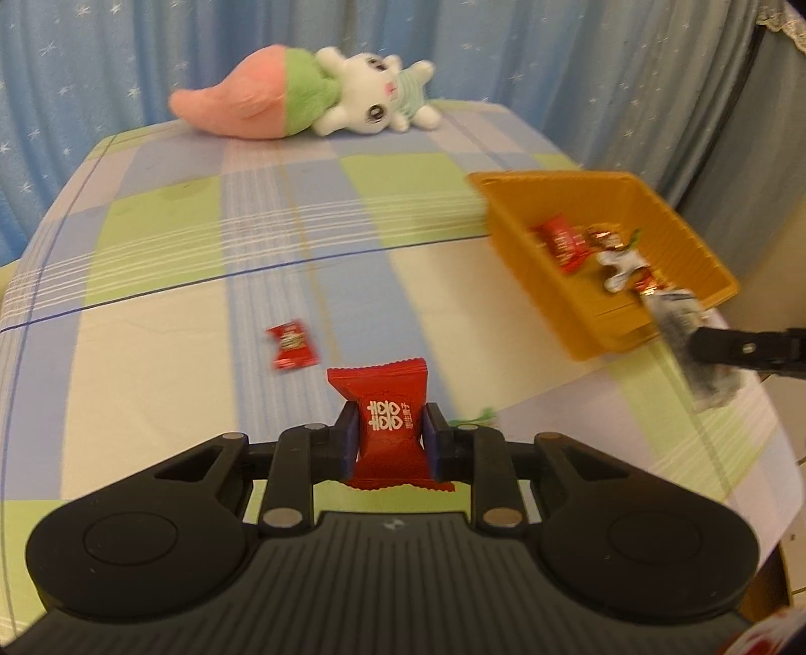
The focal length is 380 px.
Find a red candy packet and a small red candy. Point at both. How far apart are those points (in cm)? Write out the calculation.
Red candy packet: at (388, 423), depth: about 13.1 cm
Small red candy: at (293, 346), depth: about 25.5 cm
Offset across the image: about 7.0 cm
Depth offset = 25.5 - 13.1 = 12.4 cm
Total distance = sqrt(offset across the image^2 + depth offset^2) = sqrt(7.0^2 + 12.4^2) = 14.2 cm
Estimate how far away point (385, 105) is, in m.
0.458
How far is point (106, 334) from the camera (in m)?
0.250
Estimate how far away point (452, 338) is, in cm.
29.1
